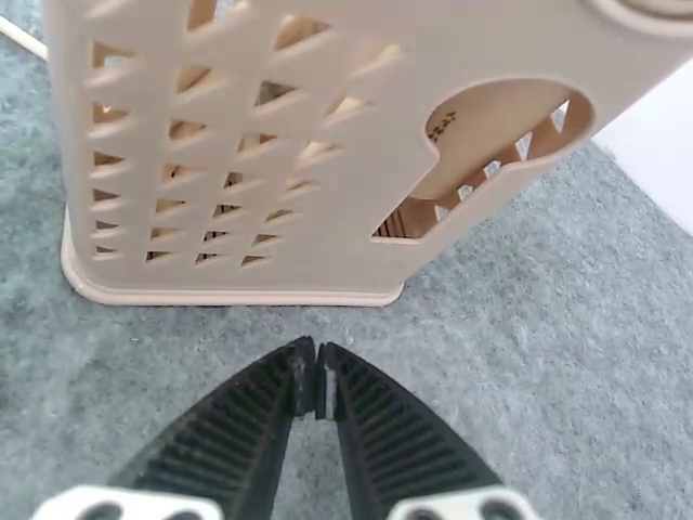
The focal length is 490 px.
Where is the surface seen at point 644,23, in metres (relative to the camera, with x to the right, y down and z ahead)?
(0.057, -0.047, 0.095)

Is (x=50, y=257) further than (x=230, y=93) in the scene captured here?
Yes

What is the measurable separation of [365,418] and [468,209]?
3.24 inches

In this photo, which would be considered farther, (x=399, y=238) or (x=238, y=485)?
(x=399, y=238)

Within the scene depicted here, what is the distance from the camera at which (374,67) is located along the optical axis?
9.6 centimetres

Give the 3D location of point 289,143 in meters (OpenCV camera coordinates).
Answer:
(-0.015, -0.027, 0.112)

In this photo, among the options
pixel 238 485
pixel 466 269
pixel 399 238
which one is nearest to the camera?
pixel 238 485

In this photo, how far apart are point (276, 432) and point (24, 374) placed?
0.340ft

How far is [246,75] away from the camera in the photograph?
93mm

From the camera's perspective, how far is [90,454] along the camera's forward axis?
0.500 feet

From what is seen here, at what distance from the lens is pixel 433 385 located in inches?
8.32

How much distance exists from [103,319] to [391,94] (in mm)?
129

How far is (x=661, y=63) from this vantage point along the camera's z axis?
10.9 centimetres

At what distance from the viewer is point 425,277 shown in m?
0.236

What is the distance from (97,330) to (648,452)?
256 millimetres

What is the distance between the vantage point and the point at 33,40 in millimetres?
206

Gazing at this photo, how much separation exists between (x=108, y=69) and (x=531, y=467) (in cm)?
21.3

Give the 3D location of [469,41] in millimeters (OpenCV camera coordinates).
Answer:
(22, -42, 94)

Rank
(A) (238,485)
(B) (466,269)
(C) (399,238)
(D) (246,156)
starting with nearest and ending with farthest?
1. (A) (238,485)
2. (D) (246,156)
3. (C) (399,238)
4. (B) (466,269)

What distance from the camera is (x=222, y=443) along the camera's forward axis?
91mm

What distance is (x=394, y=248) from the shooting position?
175 mm

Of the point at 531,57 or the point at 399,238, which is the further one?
the point at 399,238

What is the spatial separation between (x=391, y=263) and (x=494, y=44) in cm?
10.3
